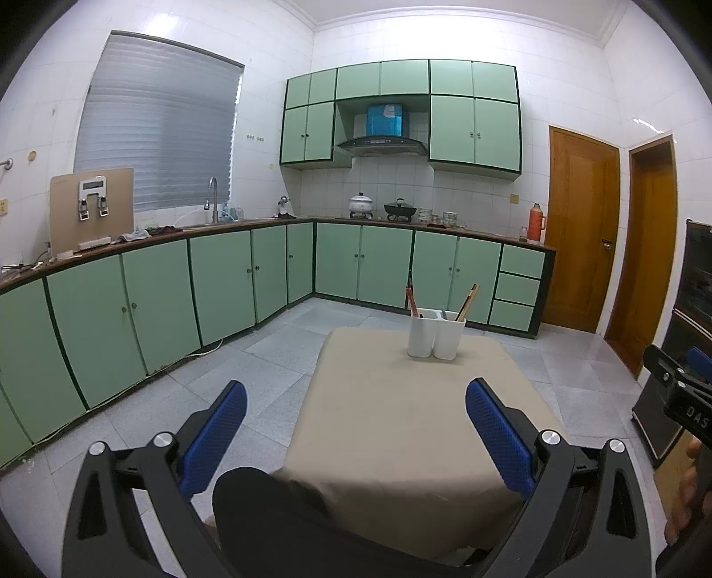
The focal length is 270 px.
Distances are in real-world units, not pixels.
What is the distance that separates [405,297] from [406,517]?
2.075 metres

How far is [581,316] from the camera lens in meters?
2.155

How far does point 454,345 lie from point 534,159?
2.417 metres

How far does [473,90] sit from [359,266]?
1935 millimetres

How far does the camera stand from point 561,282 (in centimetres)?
218.0

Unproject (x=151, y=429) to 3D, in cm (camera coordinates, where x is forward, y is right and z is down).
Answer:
(88.7, -93.6, 57.9)

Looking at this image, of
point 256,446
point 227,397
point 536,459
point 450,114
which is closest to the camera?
point 536,459

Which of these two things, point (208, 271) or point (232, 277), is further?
point (232, 277)

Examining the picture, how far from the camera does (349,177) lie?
276.5 cm

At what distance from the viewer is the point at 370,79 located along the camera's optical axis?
191.6cm

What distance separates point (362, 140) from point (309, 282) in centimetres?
143.7

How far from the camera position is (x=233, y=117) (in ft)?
6.074

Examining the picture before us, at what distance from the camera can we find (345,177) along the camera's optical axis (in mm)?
2784

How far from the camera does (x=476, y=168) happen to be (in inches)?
76.15

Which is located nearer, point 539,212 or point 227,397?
point 227,397

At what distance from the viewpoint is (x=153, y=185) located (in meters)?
1.415

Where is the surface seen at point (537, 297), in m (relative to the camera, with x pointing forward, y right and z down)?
(1.874, 1.480, -0.046)
